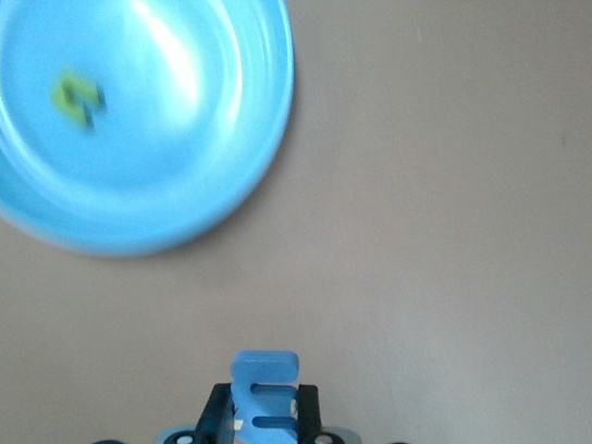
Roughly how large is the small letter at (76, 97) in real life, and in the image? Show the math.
Real span ≈ 2.6 cm
Opposite edges: (54, 85), (96, 109)
Apparent span = √((96 - 54)² + (109 - 85)²) = 48 px
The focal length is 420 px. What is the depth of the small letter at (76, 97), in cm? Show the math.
Distance from the camera = focal length · real span / apparent span = 420 · 2.6 / 48 = 22.8 cm
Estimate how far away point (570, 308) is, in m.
0.274
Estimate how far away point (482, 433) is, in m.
0.283
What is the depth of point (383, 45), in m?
0.249
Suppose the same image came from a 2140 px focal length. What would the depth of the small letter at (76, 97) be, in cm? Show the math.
Distance from the camera = focal length · real span / apparent span = 2140 · 2.6 / 48 = 115.9 cm
